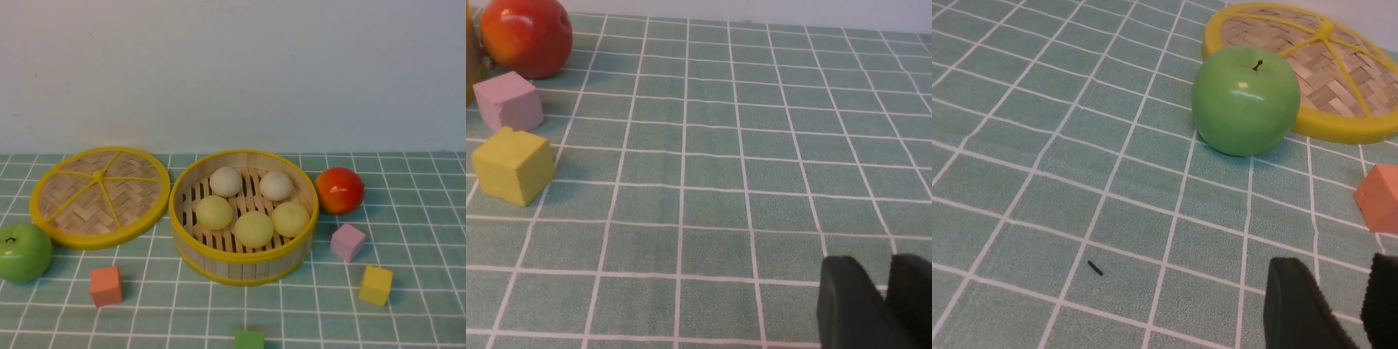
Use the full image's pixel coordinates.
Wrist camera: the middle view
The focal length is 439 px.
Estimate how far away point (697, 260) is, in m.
0.277
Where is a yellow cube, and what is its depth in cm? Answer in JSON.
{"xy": [513, 165], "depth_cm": 27.8}
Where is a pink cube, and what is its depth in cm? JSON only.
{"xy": [507, 101], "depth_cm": 33.2}
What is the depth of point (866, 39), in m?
0.535
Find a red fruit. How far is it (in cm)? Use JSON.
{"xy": [525, 36], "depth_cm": 37.1}
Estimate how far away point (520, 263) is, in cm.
26.7
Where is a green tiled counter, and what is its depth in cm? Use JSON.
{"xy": [746, 145], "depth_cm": 36.8}
